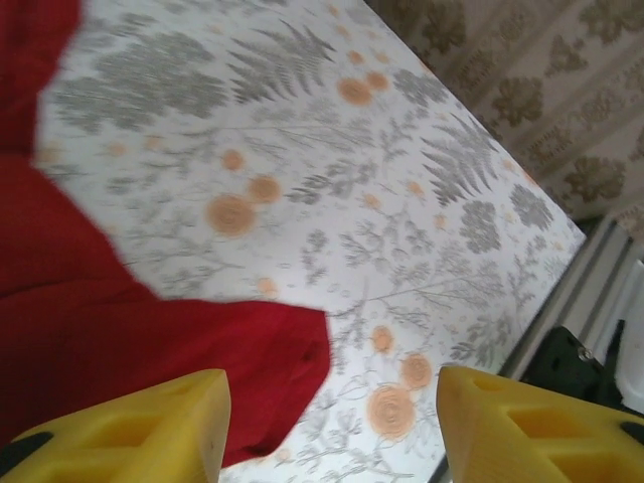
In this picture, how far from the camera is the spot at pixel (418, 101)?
Around 47.2cm
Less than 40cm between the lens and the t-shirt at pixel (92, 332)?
Yes
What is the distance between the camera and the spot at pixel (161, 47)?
Around 37.1cm
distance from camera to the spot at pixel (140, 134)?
Around 32.7cm
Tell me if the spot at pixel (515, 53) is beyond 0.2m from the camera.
Yes
